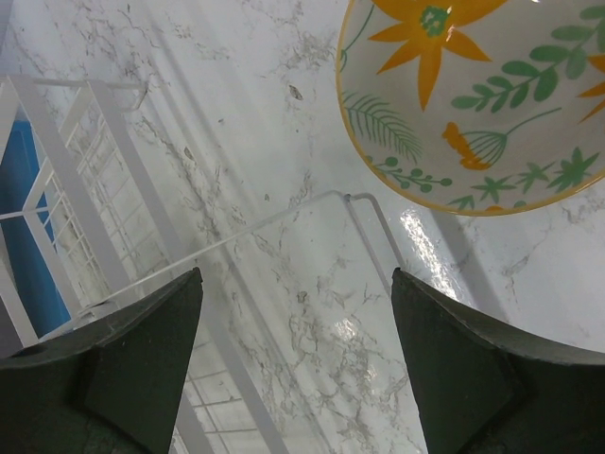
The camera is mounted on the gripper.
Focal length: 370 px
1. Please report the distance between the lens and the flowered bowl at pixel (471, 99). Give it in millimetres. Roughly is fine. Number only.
179
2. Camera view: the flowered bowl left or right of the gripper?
right
